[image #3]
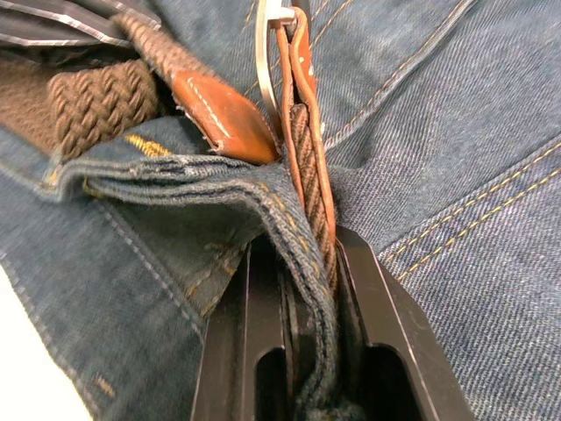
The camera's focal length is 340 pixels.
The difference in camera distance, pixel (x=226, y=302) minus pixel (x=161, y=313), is -3 cm.
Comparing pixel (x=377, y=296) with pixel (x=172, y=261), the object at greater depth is pixel (x=172, y=261).
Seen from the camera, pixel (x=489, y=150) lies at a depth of 10 cm.
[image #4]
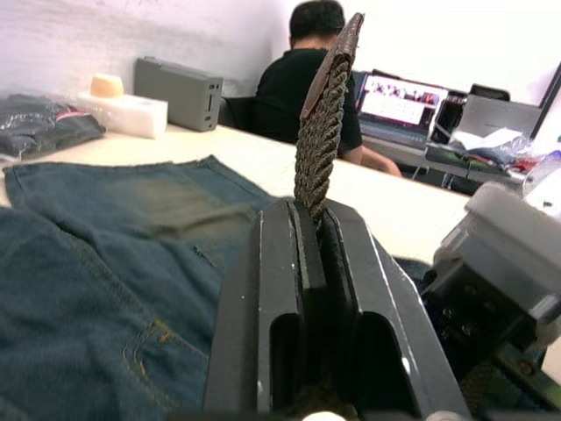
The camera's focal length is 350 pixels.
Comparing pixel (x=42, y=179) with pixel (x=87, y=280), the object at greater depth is pixel (x=42, y=179).
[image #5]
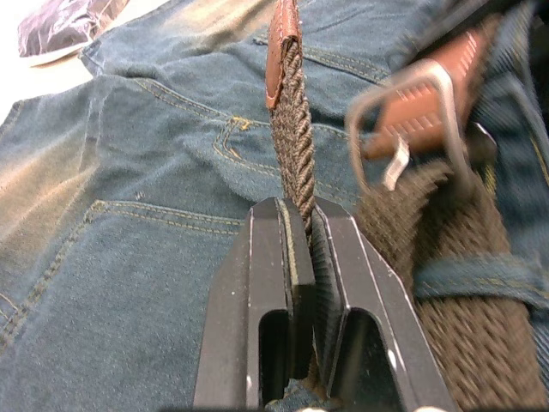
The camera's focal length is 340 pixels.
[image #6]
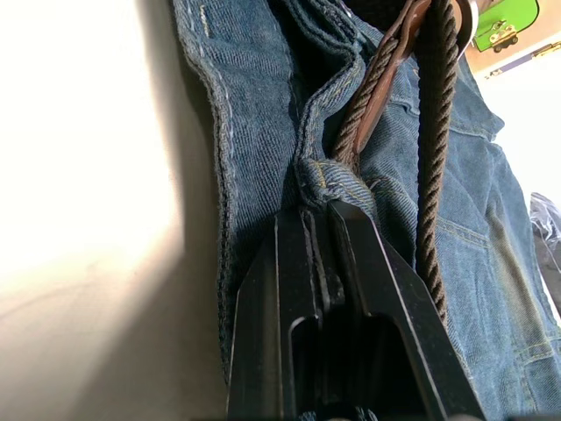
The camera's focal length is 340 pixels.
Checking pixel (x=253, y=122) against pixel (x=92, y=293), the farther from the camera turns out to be pixel (x=253, y=122).
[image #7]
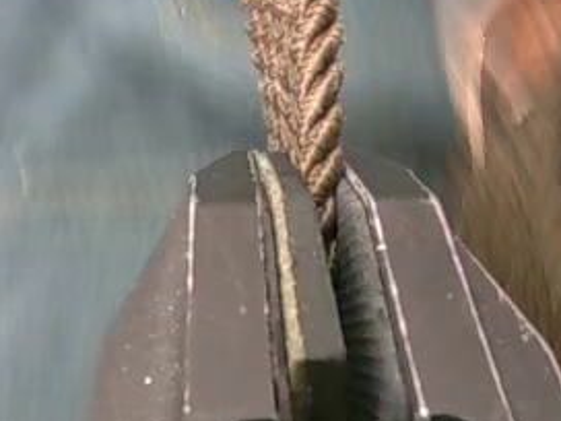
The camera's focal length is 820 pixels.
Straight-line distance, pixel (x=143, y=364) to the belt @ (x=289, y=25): 4 cm.
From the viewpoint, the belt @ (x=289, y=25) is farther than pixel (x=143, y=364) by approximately 2 cm.
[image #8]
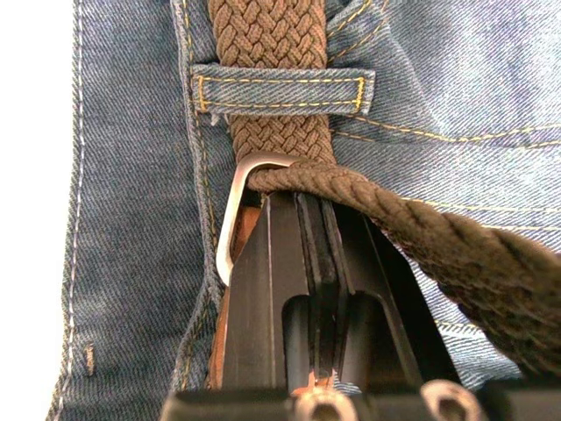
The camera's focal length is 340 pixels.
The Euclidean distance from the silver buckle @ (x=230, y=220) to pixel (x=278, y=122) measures 3 cm.
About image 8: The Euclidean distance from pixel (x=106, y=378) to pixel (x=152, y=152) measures 6 cm.
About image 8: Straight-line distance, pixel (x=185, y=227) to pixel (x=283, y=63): 5 cm.
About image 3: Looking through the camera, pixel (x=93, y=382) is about 9 cm away.
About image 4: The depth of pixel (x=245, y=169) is 58 cm.
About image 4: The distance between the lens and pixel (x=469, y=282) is 14 cm.
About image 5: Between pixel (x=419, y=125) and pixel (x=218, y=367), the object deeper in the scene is pixel (x=419, y=125).
